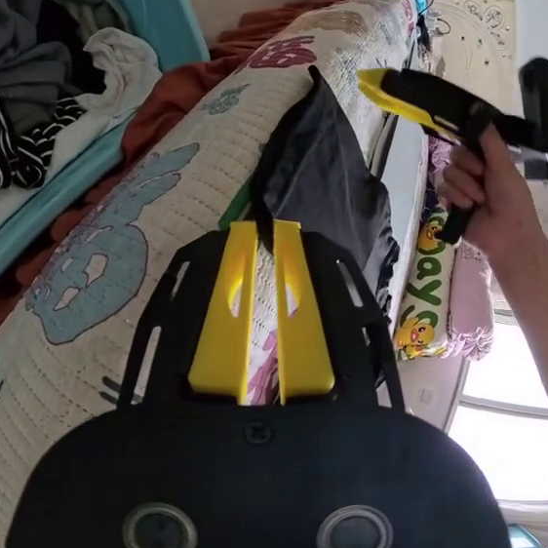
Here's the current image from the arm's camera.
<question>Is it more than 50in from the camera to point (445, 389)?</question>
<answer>Yes.</answer>
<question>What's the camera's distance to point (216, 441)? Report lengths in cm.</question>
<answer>~5.1cm.</answer>
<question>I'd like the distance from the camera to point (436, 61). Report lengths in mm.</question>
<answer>~989mm.</answer>
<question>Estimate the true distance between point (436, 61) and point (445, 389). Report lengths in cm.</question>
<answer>~205.0cm.</answer>
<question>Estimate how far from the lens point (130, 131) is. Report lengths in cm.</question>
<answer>~24.9cm.</answer>
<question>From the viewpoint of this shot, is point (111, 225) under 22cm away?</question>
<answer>Yes.</answer>
